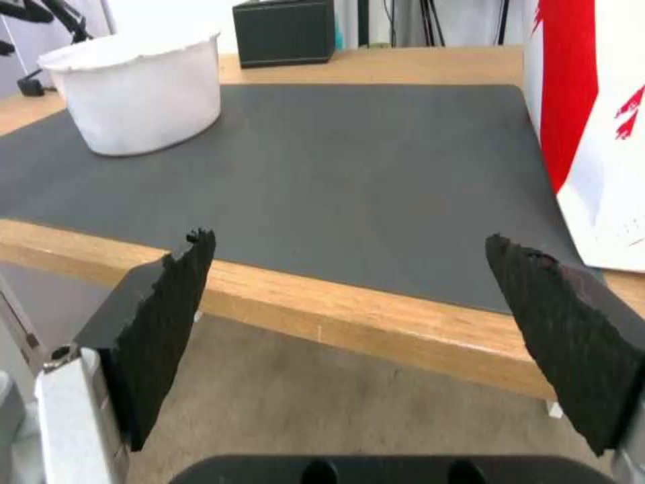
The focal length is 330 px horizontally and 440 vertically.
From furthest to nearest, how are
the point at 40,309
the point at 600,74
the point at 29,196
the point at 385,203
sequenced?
the point at 40,309
the point at 29,196
the point at 385,203
the point at 600,74

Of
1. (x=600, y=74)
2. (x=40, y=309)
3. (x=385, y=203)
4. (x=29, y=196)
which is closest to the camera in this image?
(x=600, y=74)

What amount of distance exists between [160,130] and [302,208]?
0.227 metres

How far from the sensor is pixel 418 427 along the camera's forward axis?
1.012m

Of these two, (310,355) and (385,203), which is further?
(310,355)

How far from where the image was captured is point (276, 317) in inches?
10.53

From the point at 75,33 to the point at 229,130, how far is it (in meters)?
0.622

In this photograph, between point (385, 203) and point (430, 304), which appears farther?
point (385, 203)

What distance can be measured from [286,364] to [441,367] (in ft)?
3.337

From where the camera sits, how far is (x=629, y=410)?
0.077 meters

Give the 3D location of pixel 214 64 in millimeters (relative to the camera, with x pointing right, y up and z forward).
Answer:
(-155, 192, 465)

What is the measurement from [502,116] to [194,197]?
41.8cm

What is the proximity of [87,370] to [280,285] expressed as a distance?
8.09 inches

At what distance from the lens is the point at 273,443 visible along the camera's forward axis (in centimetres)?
101.3

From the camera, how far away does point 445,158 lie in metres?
0.390

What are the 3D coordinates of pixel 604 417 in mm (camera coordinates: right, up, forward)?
(69, -31, 81)

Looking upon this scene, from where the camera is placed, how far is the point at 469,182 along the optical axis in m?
0.354

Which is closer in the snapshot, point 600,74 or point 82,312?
point 600,74

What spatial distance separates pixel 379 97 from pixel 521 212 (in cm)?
30.5

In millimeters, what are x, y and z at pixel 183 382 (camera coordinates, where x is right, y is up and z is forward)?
(-501, -367, 1178)

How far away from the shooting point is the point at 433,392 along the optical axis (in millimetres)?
1085

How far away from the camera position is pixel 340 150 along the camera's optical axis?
1.409 feet

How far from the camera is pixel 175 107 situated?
42.8 centimetres
